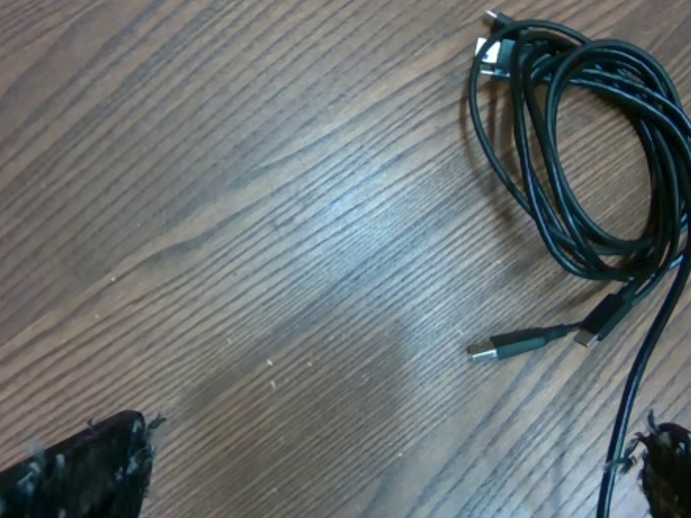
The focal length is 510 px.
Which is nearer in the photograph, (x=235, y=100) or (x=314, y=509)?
(x=314, y=509)

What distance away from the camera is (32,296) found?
0.267 m

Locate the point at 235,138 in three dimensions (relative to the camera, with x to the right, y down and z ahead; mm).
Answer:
(-56, -63, 275)

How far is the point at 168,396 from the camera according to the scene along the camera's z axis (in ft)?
0.854

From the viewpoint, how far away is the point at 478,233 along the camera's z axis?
0.876 ft

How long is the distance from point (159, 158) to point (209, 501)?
0.568 ft

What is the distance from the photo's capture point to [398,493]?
0.253 metres

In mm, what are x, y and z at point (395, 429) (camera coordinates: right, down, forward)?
(26, 87, 256)

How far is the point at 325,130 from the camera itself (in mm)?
274

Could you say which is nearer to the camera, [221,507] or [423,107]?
[221,507]

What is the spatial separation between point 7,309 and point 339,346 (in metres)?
0.162

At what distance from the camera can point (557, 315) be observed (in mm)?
261

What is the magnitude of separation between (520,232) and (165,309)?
0.616 ft

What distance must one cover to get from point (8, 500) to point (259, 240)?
20.4 centimetres

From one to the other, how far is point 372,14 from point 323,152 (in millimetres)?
83

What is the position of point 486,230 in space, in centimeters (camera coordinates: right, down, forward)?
(7.6, -1.5, 26.7)

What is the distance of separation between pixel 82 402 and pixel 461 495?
0.631ft

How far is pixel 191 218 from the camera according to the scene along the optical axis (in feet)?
0.886

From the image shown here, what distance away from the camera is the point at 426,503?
0.252 m

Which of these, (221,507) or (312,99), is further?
(312,99)

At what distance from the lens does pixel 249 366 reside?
10.28 inches
